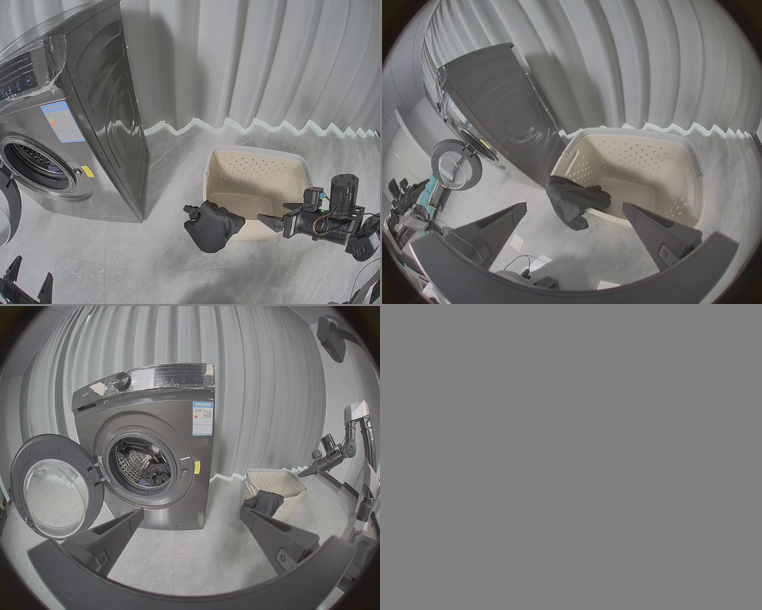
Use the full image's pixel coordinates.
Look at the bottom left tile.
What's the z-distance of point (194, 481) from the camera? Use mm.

421mm

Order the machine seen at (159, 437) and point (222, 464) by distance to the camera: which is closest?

the machine seen at (159, 437)

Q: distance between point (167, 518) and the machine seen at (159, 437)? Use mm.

451mm

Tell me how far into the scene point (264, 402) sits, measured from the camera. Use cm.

83.5cm

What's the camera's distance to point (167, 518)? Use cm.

52.0cm

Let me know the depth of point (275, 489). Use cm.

64.8cm

